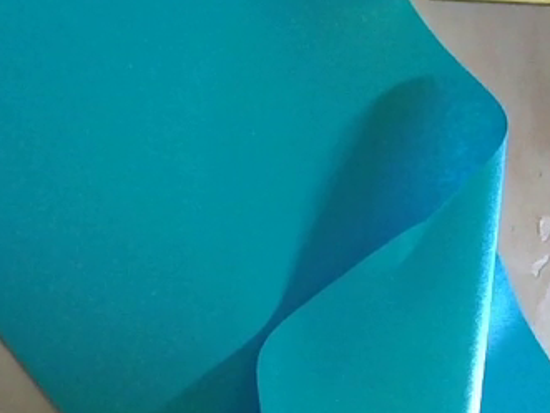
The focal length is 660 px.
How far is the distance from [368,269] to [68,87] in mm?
56

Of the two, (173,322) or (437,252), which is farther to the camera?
(437,252)

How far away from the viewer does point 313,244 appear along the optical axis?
0.106 metres

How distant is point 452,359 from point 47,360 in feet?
0.230

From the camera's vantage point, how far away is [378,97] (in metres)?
0.120

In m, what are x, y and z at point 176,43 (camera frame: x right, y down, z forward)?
(-0.014, -0.022, 0.091)

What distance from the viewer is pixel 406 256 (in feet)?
0.371

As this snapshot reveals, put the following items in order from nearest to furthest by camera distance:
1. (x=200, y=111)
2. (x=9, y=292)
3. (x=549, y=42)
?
(x=9, y=292), (x=200, y=111), (x=549, y=42)

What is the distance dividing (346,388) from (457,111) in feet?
0.189

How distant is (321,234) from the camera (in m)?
0.107

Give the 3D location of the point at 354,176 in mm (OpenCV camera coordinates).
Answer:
(14, -5, 114)

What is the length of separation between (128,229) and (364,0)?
0.206ft

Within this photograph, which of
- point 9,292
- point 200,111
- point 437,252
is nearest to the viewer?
point 9,292

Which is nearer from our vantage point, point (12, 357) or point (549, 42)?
point (12, 357)

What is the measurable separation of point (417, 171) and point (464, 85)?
0.083 feet

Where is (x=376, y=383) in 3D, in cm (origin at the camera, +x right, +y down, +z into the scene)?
(1.7, 2.9, 10.7)

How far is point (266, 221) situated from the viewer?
100 mm

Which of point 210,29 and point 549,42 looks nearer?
point 210,29

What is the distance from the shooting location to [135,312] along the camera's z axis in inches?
3.33

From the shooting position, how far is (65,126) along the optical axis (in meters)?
0.079

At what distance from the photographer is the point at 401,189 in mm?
116

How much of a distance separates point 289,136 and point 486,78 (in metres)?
0.068

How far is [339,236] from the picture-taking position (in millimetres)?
109
